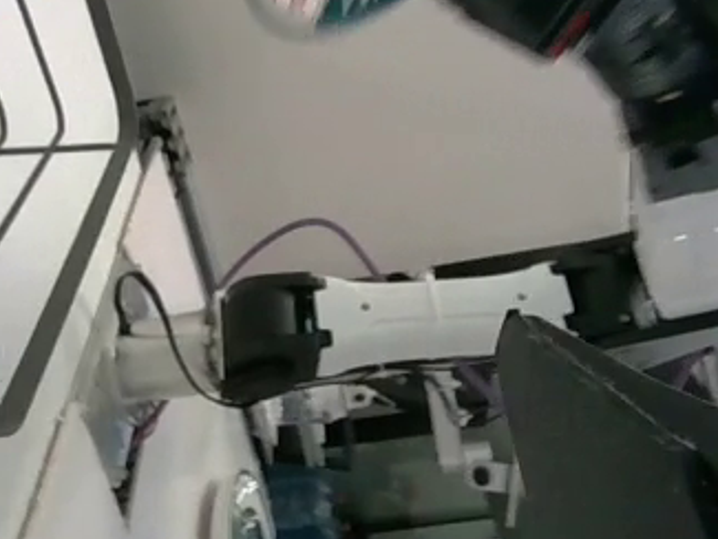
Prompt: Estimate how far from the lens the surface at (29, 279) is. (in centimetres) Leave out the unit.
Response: 53.5

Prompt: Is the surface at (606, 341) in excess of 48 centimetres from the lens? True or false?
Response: true

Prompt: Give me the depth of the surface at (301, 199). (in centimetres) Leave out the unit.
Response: 108.0

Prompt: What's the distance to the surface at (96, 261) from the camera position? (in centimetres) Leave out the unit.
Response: 66.3

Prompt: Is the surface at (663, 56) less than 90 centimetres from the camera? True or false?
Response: true

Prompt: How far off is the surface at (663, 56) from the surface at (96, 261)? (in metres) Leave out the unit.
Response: 0.443

